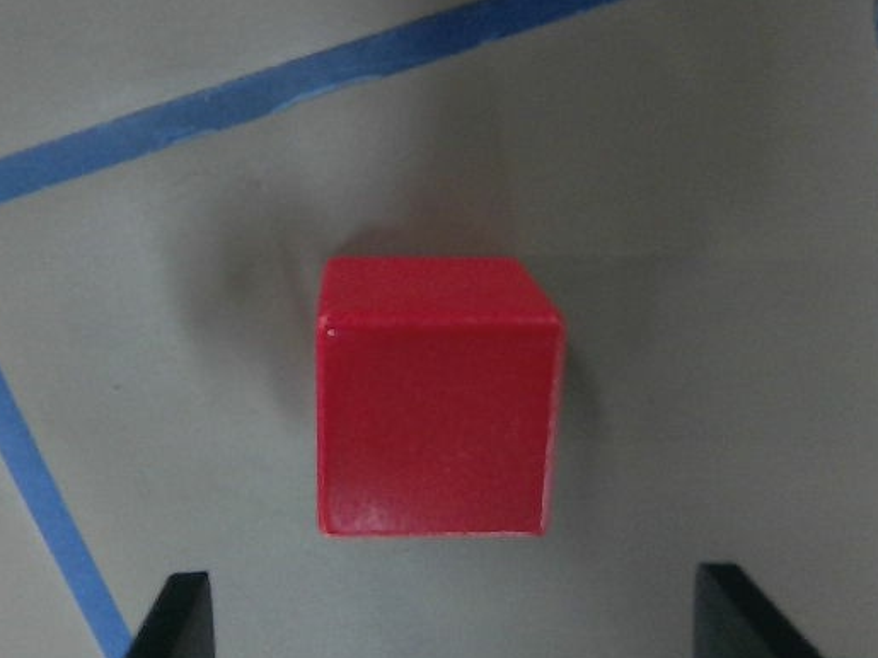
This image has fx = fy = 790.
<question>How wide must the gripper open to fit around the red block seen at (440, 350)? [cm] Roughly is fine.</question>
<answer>roughly 5 centimeters</answer>
